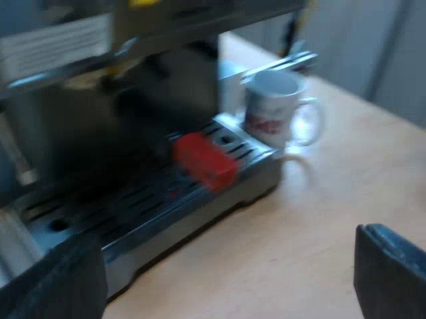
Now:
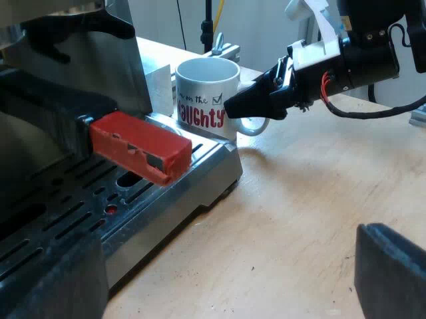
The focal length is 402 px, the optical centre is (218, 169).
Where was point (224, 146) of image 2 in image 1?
[271, 155]
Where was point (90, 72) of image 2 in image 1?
[175, 76]
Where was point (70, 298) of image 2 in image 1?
on the gripper
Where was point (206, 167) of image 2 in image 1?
[252, 170]
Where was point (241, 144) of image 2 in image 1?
[290, 151]
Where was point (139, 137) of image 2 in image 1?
[202, 156]
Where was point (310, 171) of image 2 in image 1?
[345, 189]
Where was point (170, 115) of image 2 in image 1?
[234, 114]
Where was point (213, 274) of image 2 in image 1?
[240, 259]
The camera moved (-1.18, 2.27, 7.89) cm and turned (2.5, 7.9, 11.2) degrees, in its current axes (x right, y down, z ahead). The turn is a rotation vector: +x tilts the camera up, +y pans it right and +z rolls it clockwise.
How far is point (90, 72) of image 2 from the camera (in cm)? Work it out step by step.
In image 1: (175, 76)
Lens distortion: small
Without the rotation = (175, 76) rotated by (-2.5, -7.9, -11.2) degrees = (103, 108)
Shift in y = 108 - 72 = 36 px
Pixels from centre = 108 - 169 = -61 px
Depth = (focal length * move down - pixels from centre * move ahead) / shift = (402 * 2.27 - (-61) * 7.89) / 36 = (912.54 - (-481.29)) / 36 = 1393.83 / 36 = 38.7 cm
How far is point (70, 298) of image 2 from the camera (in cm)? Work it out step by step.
In image 1: it moves with the camera, so can't triangulate
Depth by eye ≈ 9.9 cm
